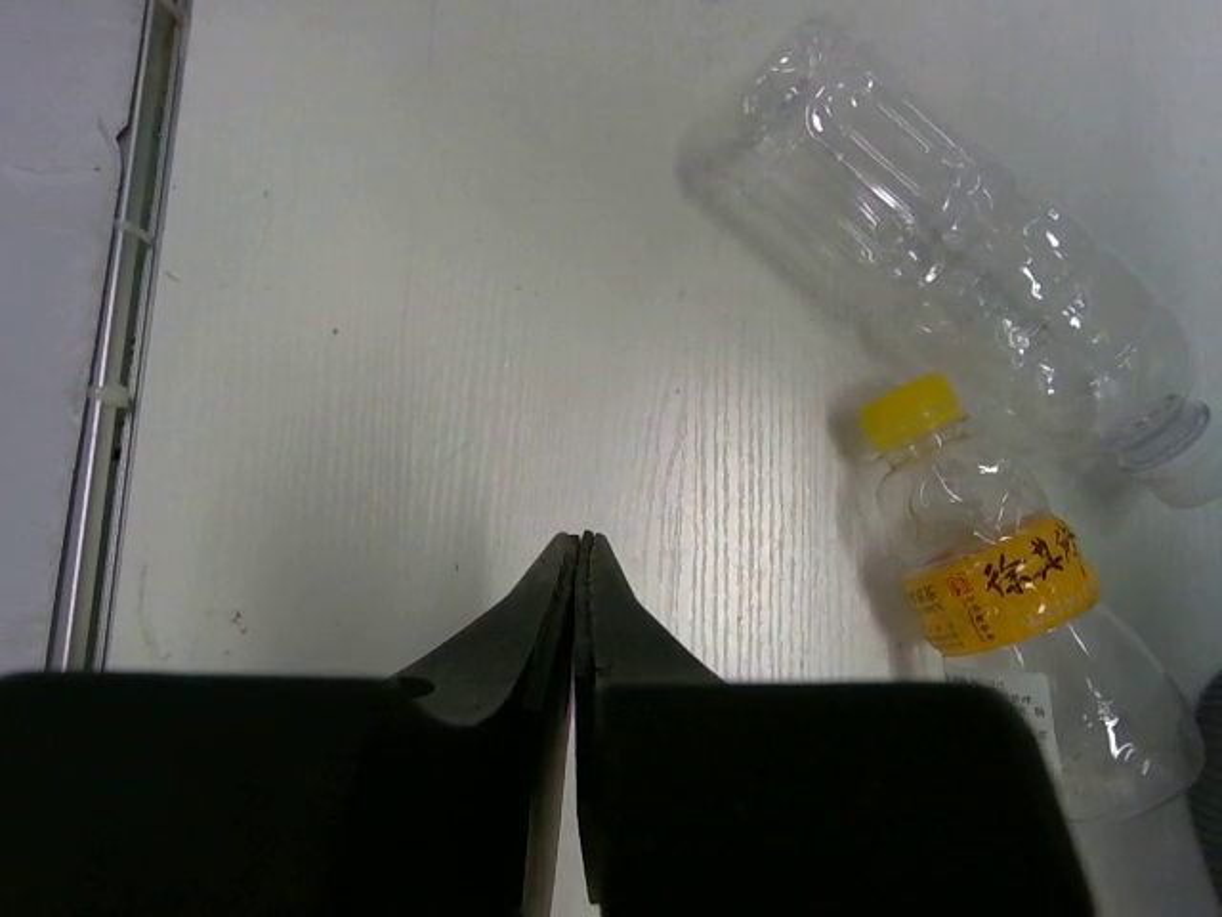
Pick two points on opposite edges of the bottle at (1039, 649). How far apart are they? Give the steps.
Physical size ≈ 14.7 cm
Edges: (874, 401), (1147, 809)
Apparent size = √((1147 − 874)² + (809 − 401)²) = 491 px
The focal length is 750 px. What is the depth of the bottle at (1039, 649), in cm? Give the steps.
Depth = focal length × physical size / apparent size = 750 × 14.7 / 491 = 22.5 cm
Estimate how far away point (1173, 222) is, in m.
0.301
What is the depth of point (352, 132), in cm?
28.5
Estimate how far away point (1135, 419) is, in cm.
26.5
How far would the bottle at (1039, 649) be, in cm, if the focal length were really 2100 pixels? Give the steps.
Depth = focal length × physical size / apparent size = 2100 × 14.7 / 491 = 62.9 cm
